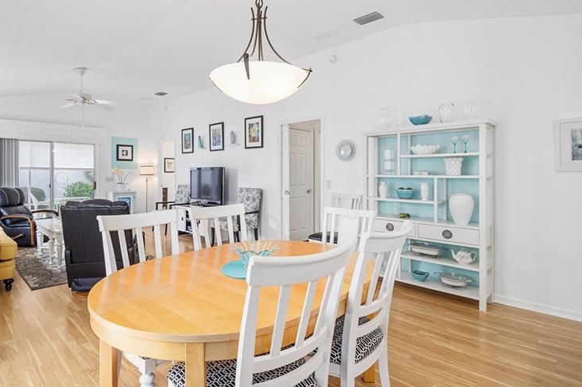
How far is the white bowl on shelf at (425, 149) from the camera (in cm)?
356.0
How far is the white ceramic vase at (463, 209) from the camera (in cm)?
327.1
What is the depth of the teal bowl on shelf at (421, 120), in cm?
352.1
